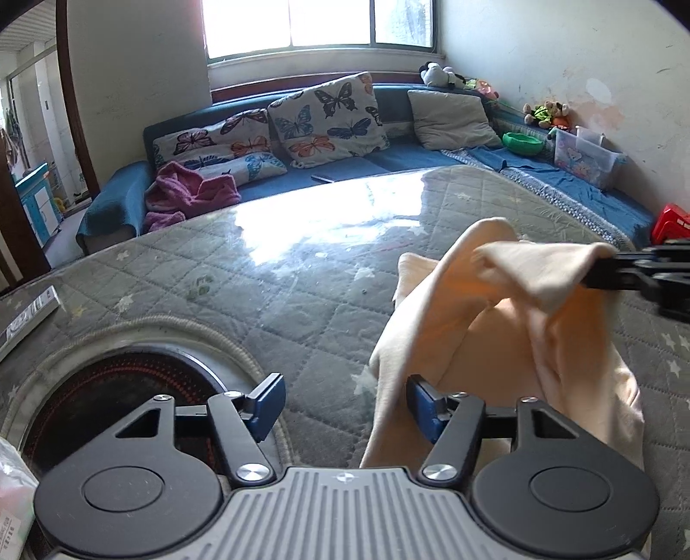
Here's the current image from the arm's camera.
Compute the norm of the vector from the point at 286,74 to the point at 333,447. I need it in metres. Reply in plain English.
Roughly 2.57 meters in a straight line.
If I'm looking through this camera, how far away is the point at 600,210? I need it in metres. Reply in plain English.
Estimated at 1.13 meters.
Say which is nearer to the lens: the point at 287,303 or the point at 467,76. Reply in plain English.
I'd say the point at 287,303.
How much is the distance from the point at 281,32 to the point at 467,76? I need it in metres. Reply in plain English.
Looks like 1.59 meters.
What's the as-the-crow-flies distance from the point at 201,150 to the point at 600,210? I need it in metres. Reply in plain English.
Roughly 1.94 meters in a straight line.
In this image, which is closer: the point at 333,447 or the point at 286,74? Reply in plain English.
The point at 333,447 sits closer.
